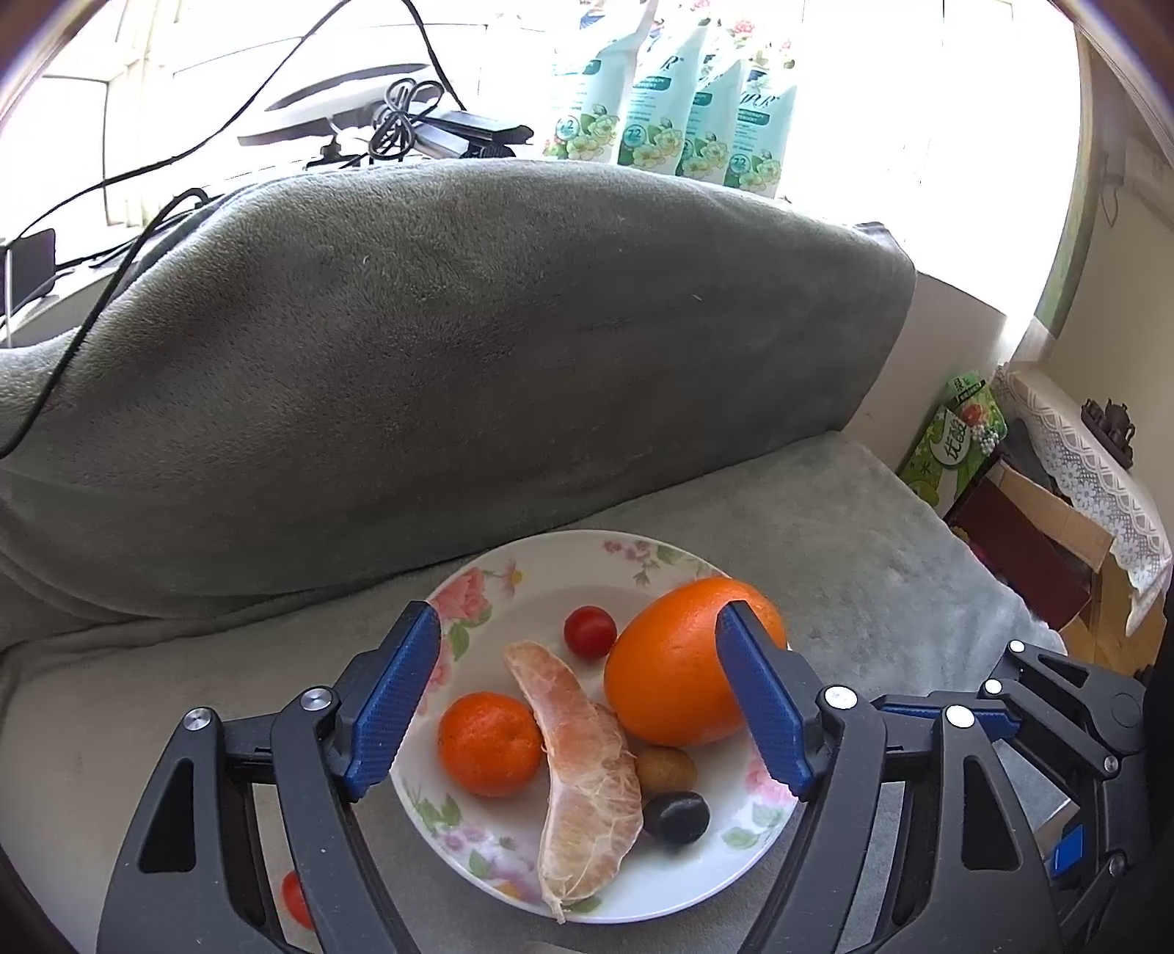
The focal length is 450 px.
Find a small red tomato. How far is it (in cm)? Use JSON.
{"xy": [588, 630], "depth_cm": 19.3}
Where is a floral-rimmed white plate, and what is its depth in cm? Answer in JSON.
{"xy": [519, 591], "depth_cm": 20.8}
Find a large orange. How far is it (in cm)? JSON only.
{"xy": [666, 684], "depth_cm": 14.5}
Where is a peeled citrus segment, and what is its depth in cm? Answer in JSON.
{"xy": [593, 809], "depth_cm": 12.3}
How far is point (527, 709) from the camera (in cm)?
15.3
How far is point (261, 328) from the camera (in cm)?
11.0
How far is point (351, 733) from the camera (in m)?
0.06
